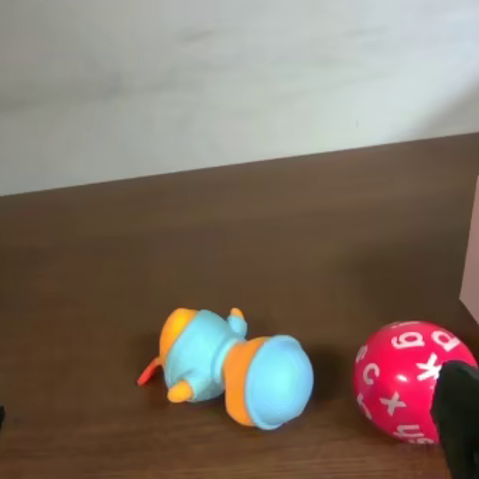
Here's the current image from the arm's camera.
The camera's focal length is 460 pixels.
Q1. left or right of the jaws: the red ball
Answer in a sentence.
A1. The answer is right.

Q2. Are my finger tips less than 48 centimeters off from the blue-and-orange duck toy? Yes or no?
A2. yes

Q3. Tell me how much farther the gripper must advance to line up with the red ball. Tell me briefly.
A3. 11 centimeters in the pointing direction.

